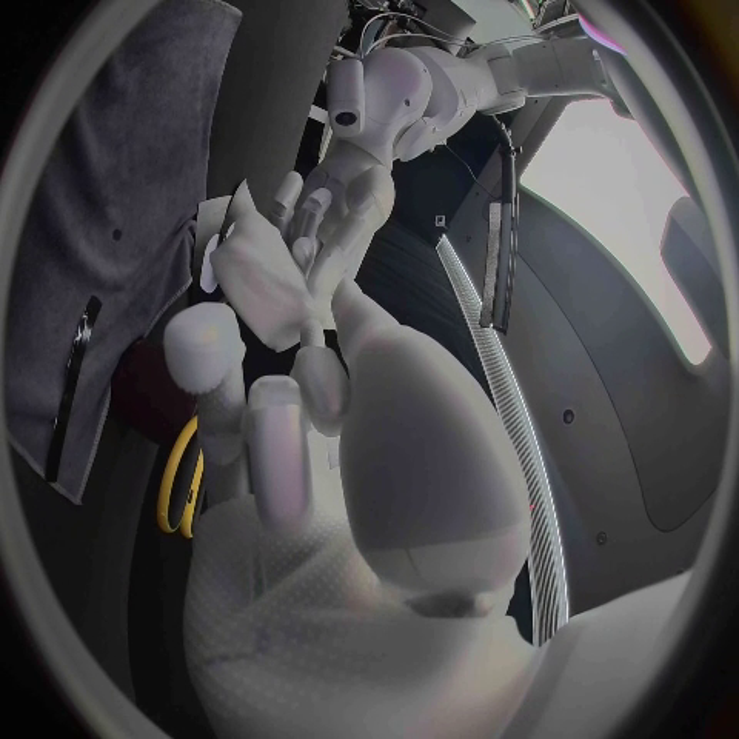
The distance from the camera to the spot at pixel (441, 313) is 1.5 m.
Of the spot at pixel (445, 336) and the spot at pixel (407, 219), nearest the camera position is the spot at pixel (445, 336).
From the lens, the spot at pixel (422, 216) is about 2.0 m away.
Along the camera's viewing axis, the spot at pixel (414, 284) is 1.6 m out.
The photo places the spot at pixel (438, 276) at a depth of 1.8 m.
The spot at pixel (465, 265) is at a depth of 1.8 m.
